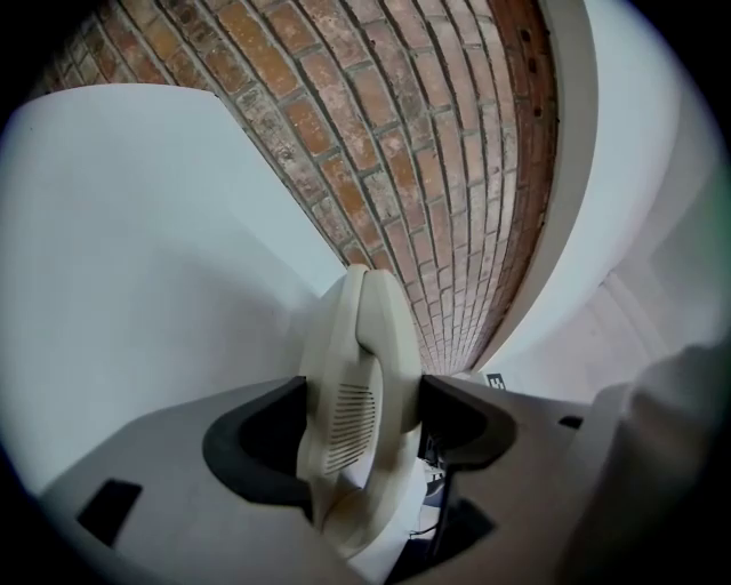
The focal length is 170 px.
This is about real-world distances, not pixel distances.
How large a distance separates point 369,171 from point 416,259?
279mm

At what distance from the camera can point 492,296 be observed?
0.760 m

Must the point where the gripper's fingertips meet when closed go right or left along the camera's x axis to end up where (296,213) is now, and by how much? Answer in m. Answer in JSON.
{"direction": "left", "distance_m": 0.138}

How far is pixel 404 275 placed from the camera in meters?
0.534

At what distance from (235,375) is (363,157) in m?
0.379

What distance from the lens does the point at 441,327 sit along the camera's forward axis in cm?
89.8

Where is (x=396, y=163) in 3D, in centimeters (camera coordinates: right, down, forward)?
(6.3, -25.4, 29.0)

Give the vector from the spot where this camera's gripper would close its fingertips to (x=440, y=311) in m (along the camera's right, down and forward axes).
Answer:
(0.340, 0.032, 0.644)

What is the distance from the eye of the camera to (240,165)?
0.597 feet

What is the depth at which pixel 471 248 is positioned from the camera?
1.624ft

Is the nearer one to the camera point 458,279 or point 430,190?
point 430,190

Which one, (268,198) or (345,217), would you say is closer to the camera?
(268,198)

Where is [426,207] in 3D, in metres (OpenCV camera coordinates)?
(0.146, -0.202, 0.371)

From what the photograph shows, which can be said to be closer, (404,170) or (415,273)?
(404,170)

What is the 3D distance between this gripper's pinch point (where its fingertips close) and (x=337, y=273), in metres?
0.312

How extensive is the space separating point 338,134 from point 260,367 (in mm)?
369

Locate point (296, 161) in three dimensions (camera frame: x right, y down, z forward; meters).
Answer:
(-0.123, -0.238, 0.256)

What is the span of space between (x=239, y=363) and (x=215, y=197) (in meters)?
0.183

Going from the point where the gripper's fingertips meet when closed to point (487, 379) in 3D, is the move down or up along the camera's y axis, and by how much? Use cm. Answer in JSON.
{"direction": "down", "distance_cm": 6.9}

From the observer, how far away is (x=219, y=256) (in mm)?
146

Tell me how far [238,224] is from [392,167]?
0.291 meters

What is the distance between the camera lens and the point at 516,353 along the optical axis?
5.087 ft

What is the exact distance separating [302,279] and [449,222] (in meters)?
0.391

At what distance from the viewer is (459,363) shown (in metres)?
1.855

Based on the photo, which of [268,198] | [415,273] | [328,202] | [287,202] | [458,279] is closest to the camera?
[268,198]

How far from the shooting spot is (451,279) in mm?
594

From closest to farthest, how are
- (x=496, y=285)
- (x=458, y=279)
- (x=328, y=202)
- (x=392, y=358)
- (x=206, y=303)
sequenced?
(x=392, y=358) < (x=206, y=303) < (x=328, y=202) < (x=458, y=279) < (x=496, y=285)
